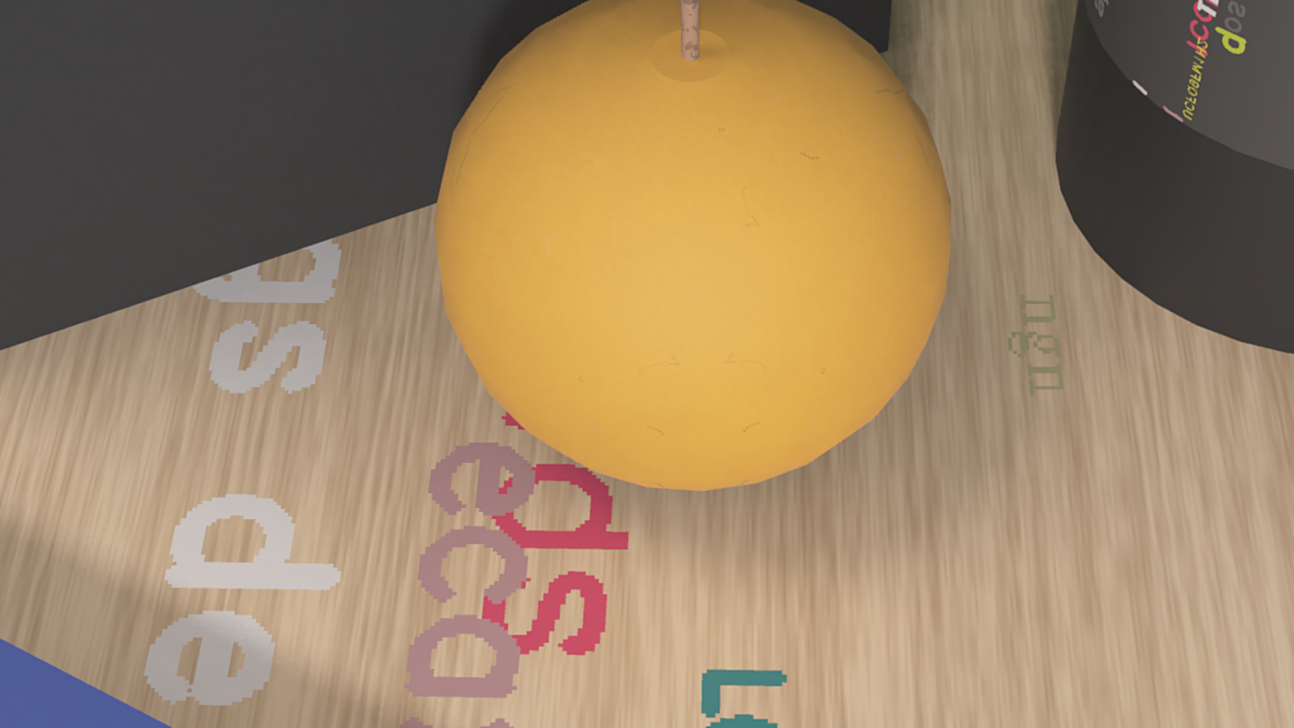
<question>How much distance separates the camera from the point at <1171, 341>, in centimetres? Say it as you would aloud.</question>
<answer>Thirty-eight centimetres</answer>
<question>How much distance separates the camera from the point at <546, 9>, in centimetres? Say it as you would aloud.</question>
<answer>Thirty-eight centimetres</answer>
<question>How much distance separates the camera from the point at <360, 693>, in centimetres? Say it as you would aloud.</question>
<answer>Thirty-three centimetres</answer>
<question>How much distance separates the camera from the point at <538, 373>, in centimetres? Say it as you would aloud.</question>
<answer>Thirty-two centimetres</answer>
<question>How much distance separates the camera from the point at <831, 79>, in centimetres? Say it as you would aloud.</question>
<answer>Thirty-two centimetres</answer>
